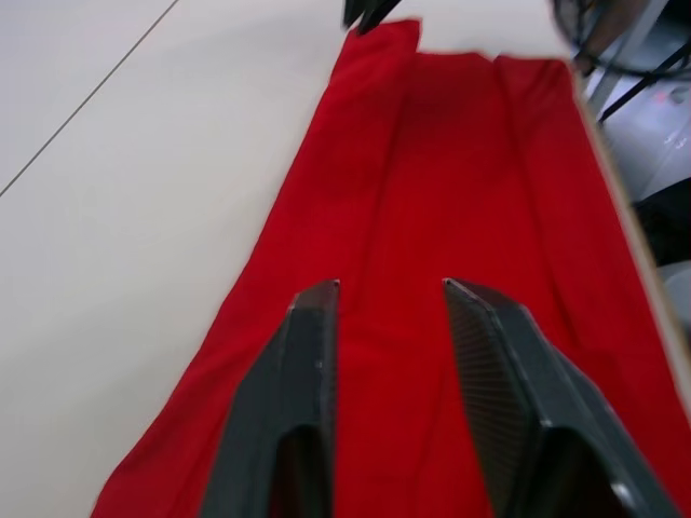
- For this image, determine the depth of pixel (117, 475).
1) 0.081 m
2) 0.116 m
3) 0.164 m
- 3
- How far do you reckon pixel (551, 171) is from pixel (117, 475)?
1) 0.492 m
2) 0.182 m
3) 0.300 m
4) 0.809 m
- 3
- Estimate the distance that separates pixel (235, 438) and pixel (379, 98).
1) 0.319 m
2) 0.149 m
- 1
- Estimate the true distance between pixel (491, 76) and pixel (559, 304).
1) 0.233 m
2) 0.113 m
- 1
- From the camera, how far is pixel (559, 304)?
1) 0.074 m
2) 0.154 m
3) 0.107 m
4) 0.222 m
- 4
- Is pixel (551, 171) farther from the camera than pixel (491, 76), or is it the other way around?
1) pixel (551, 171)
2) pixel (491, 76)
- 2
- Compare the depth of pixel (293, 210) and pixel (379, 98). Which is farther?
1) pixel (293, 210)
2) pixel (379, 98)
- 2
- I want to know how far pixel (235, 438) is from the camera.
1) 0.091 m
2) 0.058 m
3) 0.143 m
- 2
